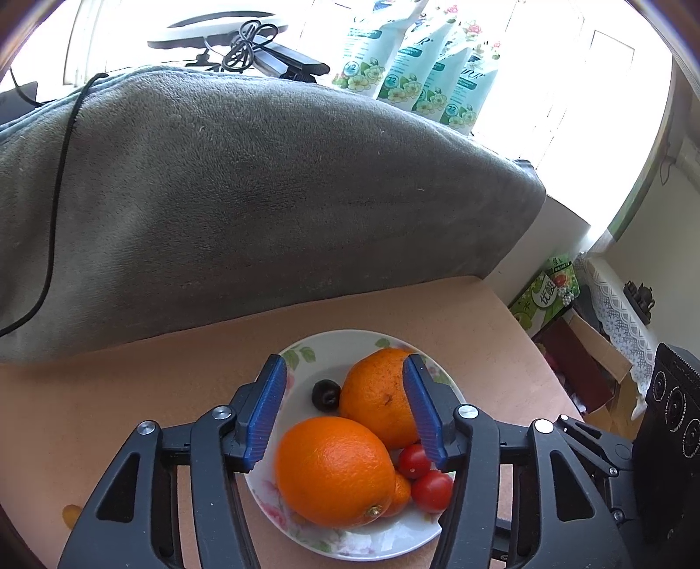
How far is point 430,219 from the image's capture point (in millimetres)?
231

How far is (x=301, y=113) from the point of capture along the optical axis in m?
0.116

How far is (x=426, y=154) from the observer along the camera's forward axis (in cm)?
17.0

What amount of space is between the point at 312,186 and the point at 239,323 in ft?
0.429

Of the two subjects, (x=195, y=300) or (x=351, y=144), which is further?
(x=195, y=300)

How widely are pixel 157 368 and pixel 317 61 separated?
253 mm

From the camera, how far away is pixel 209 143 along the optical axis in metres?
0.100

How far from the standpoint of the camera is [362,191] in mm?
170

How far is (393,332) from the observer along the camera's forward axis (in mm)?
267

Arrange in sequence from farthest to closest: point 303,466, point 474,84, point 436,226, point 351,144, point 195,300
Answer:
point 474,84, point 436,226, point 195,300, point 351,144, point 303,466

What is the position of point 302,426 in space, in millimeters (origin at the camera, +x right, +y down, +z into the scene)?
(-24, 75, 134)

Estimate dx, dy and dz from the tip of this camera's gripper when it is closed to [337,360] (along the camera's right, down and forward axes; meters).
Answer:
(-0.005, 0.022, 0.081)

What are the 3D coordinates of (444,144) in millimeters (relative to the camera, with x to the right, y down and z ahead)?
(76, -112, 173)

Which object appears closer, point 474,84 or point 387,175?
point 387,175

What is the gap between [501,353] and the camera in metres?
0.298

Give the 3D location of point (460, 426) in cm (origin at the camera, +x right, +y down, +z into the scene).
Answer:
(3.7, 4.3, 7.1)

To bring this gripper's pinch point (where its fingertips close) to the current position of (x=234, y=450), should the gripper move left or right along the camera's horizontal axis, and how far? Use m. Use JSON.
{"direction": "left", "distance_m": 0.032}

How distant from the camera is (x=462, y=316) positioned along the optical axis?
320 mm

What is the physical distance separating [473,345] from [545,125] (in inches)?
73.17

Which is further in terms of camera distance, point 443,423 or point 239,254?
point 239,254

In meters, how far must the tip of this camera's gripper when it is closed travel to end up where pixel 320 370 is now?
0.081

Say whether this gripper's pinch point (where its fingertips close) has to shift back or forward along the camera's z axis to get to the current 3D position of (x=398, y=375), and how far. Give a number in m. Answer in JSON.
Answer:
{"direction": "forward", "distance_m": 0.036}

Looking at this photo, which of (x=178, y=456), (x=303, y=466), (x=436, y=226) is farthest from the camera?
(x=436, y=226)

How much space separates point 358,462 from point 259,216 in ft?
0.459

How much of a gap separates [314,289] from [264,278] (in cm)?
5.8

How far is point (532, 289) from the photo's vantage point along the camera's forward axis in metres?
0.622
